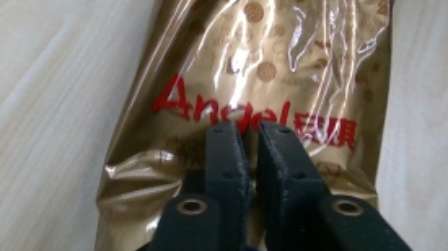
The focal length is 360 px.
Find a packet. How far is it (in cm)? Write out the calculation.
Pixel: (271, 41)
Edges: (134, 82), (385, 111)
Span in pixels = √((385 - 134)² + (111 - 82)²) = 253 px
True span ≈ 7.7 cm
Distance = focal length · true span / span in pixels = 360 · 7.7 / 253 = 11.0 cm
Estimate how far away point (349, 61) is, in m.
0.107
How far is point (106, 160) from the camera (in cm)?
9.7
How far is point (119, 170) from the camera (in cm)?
9.7
